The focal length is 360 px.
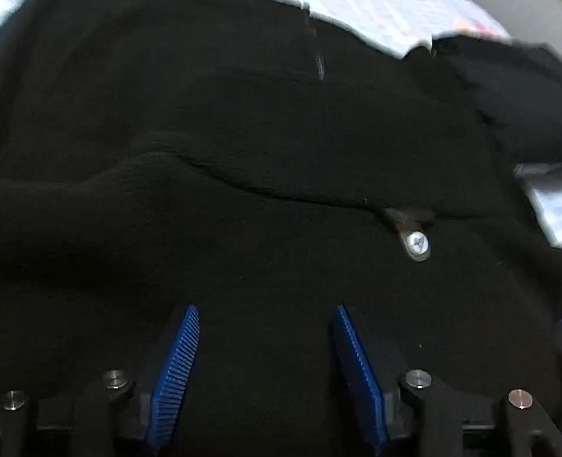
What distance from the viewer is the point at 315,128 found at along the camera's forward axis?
17.9cm

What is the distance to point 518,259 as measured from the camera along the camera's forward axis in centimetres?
18.6

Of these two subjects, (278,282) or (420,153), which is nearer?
(278,282)

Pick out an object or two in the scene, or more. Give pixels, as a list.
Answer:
- black fleece jacket (167, 194)

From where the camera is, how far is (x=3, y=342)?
95 mm

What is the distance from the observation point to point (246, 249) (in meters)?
0.149

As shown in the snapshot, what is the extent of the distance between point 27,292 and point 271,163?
0.396 feet

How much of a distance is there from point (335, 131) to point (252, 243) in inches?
3.02

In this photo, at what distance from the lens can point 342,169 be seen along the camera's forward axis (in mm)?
179

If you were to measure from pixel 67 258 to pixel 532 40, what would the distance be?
127.3cm

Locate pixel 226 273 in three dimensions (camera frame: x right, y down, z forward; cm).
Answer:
(-2.2, 1.8, 14.1)

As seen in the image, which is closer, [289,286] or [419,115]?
[289,286]

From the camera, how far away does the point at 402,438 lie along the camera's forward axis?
0.207ft

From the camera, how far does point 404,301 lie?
0.158m

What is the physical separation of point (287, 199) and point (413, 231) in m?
0.069

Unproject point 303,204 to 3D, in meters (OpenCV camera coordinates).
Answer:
(0.010, -0.011, 0.167)

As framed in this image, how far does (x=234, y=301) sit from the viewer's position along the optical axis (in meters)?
0.135
